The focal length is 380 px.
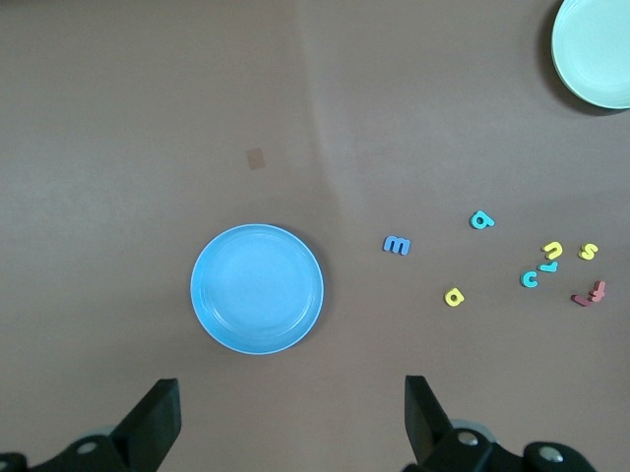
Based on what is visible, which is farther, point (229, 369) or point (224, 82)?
point (229, 369)

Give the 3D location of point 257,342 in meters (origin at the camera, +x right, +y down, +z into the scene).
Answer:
(-0.093, 0.157, 0.584)

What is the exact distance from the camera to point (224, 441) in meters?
0.613

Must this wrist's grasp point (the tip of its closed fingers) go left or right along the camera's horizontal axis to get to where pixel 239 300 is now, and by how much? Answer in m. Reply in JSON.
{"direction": "left", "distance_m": 0.110}

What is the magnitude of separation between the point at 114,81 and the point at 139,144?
99mm

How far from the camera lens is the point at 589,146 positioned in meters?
0.569

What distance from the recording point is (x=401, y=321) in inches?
23.37

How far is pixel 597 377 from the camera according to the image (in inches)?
23.55

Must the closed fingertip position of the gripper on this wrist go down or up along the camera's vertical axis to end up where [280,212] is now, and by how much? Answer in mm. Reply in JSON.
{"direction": "up", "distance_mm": 104}

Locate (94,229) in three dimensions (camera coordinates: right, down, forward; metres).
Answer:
(-0.346, -0.017, 0.585)

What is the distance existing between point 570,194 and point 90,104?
739 mm

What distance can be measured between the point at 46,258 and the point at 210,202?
0.273 metres

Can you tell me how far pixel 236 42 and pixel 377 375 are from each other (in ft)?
1.805

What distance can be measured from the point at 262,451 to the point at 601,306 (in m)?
0.585

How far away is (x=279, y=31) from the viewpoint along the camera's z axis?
558 mm

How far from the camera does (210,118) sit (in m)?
0.570

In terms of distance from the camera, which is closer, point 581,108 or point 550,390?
point 581,108

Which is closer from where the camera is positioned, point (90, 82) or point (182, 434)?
point (90, 82)

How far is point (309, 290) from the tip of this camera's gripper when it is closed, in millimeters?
418

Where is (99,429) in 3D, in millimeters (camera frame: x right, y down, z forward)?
(-354, 307, 612)

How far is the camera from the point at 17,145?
57.5 centimetres

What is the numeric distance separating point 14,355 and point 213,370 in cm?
31.9

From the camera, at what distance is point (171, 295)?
1.946ft

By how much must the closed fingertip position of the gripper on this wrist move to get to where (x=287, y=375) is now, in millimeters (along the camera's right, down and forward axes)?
(-37, 151, 438)

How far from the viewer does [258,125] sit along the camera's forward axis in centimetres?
57.0
